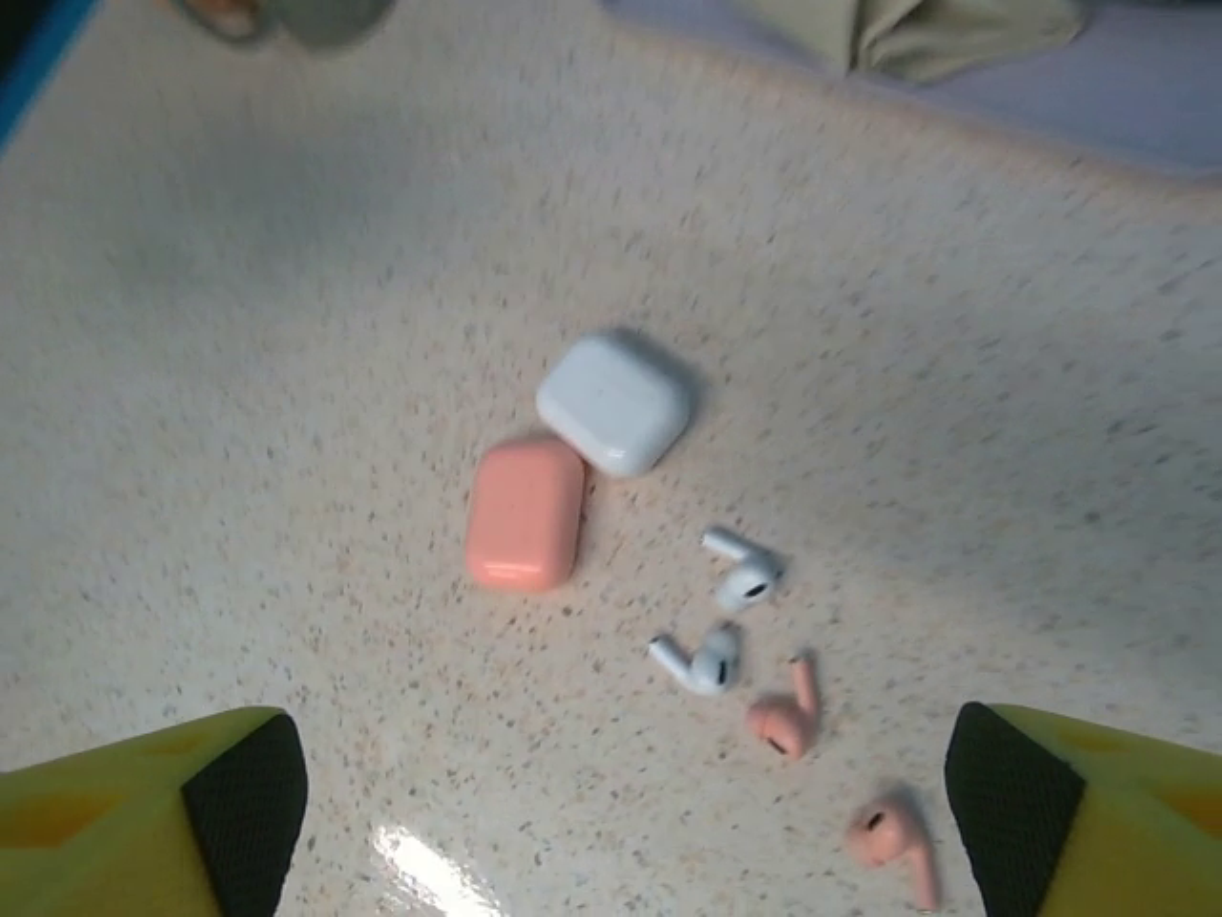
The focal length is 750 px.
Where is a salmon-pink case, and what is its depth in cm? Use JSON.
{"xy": [526, 512], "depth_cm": 28.0}
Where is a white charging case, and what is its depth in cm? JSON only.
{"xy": [611, 402], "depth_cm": 28.2}
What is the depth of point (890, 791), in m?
0.231
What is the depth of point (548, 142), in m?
0.361
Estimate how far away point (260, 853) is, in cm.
8.3
